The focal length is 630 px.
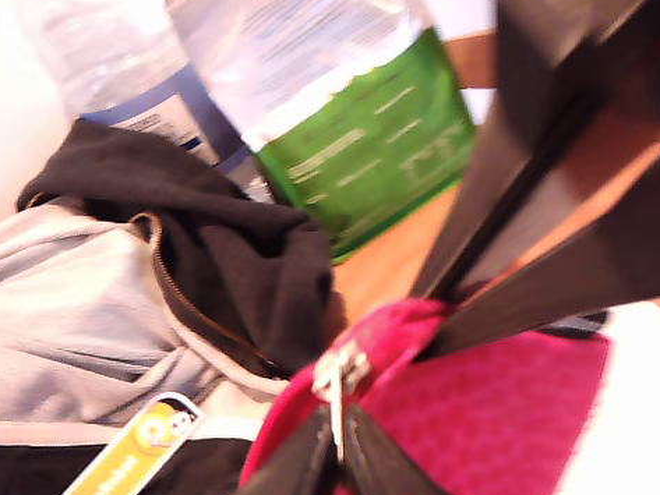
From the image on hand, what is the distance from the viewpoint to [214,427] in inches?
17.23

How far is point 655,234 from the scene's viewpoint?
0.336ft

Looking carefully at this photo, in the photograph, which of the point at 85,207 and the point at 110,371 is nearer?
the point at 110,371

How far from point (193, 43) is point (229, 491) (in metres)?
0.30

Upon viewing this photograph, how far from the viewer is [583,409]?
199 millimetres

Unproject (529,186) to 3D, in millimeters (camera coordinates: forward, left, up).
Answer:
(131, -41, 12)

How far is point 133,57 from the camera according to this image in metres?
0.53

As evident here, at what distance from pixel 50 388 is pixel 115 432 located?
5.5cm

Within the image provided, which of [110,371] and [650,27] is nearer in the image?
[650,27]

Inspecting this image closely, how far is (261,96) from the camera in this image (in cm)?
47.5

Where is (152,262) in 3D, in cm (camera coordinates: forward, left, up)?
(45.0, 12.7, -1.1)

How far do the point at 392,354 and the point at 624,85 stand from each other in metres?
0.07

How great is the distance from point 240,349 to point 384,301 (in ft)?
0.38

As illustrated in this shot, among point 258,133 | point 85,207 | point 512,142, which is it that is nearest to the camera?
point 512,142

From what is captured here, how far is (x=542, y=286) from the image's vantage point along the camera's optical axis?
0.12 meters

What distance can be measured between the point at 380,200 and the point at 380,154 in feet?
0.13

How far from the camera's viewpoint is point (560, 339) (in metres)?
0.19

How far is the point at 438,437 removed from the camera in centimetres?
16.3

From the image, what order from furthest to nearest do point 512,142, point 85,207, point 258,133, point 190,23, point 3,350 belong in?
1. point 85,207
2. point 258,133
3. point 190,23
4. point 3,350
5. point 512,142

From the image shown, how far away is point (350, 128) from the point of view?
0.49 meters

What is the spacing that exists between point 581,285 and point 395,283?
0.37 metres

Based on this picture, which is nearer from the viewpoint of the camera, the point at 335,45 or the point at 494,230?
the point at 494,230

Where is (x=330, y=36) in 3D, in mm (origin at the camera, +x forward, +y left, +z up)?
(479, 0, 155)
